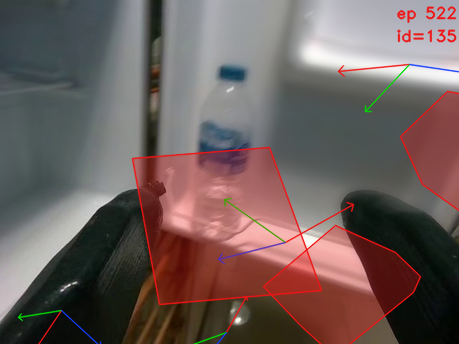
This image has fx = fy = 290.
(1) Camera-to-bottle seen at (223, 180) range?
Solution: roughly 14.6 inches
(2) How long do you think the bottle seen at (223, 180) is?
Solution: roughly 8.8 inches
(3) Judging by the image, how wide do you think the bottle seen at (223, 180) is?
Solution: roughly 2.5 inches
